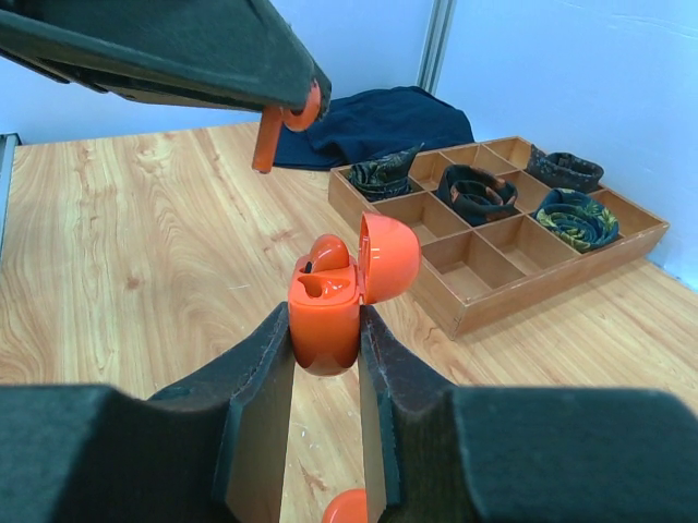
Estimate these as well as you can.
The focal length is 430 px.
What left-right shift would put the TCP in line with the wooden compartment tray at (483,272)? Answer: Right by 6 in.
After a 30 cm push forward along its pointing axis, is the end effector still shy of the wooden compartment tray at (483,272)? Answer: No.
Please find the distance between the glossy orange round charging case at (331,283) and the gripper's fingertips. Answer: 1 in.
